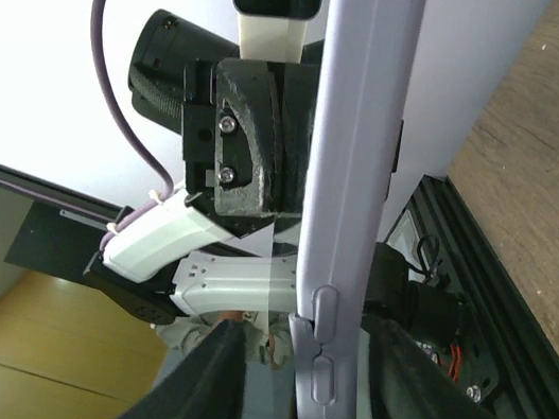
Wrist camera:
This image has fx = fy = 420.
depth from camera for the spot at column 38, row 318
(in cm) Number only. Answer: 352.0
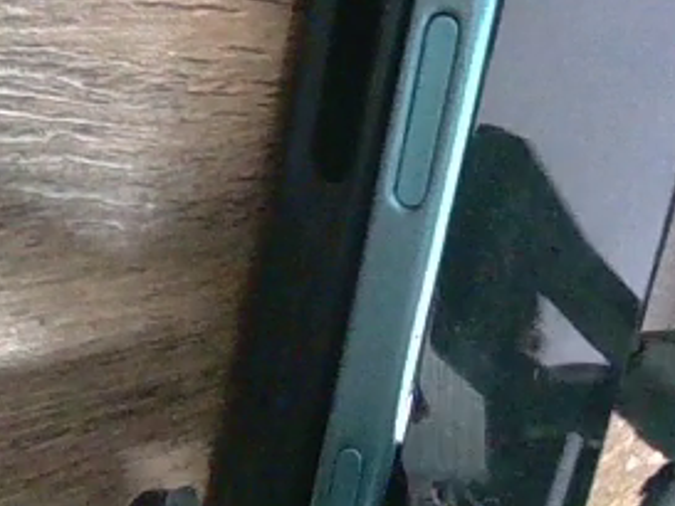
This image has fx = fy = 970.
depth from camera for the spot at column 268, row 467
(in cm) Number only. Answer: 10.0
